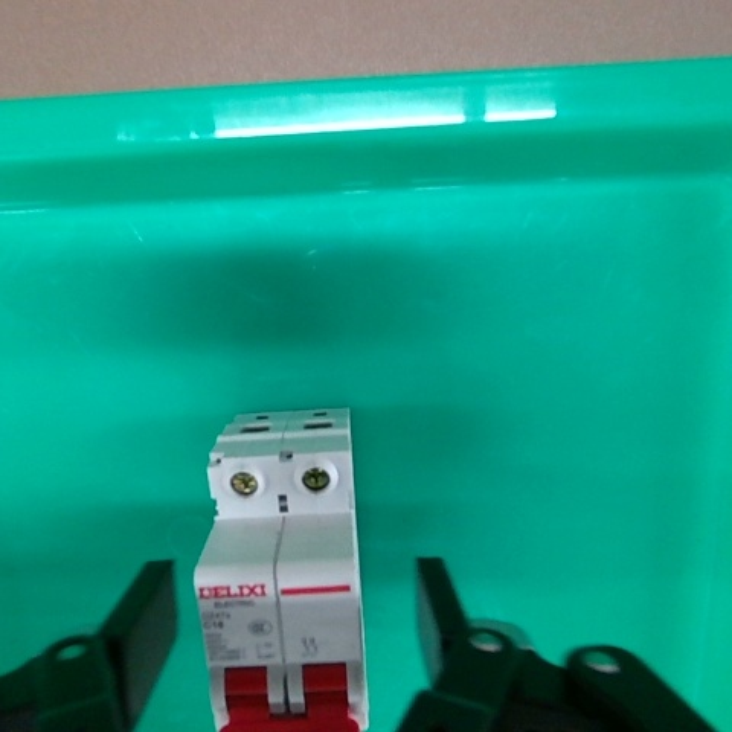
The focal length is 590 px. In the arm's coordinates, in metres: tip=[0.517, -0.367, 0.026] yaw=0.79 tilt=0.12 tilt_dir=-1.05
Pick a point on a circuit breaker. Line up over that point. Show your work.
Circuit breaker: at (281, 572)
Going straight down, the gripper lands at: (294, 583)
Offset right in the image ≈ 0.000 m
Offset up in the image ≈ 0.024 m
Image right, in the arm's axes = (cos(yaw), sin(yaw)) = (cos(0.79), sin(0.79)) = (0.704, 0.710)
Image up, in the arm's axes = (-sin(yaw), cos(yaw)) = (-0.710, 0.704)
Move = offset right × image right + offset up × image up = 0.000 × (0.704, 0.710) + 0.024 × (-0.710, 0.704) = (-0.017, 0.017) m
Goal = tip + move = (0.517, -0.367) + (-0.017, 0.017) = (0.500, -0.350) m
Length of the move = √((-0.017)² + 0.017²) = 0.024 m
Lined up to begin with (within 0.02 m)? 0.024 ≥ 0.02, so no
